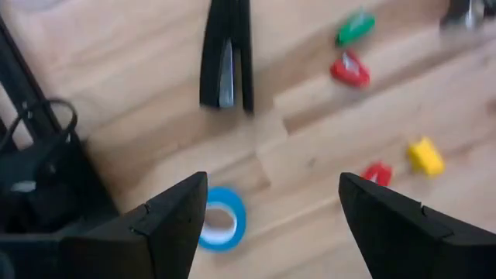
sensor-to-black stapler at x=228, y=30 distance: 233 millimeters
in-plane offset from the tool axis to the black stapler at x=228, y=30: left: 31 millimeters; up: 73 millimeters
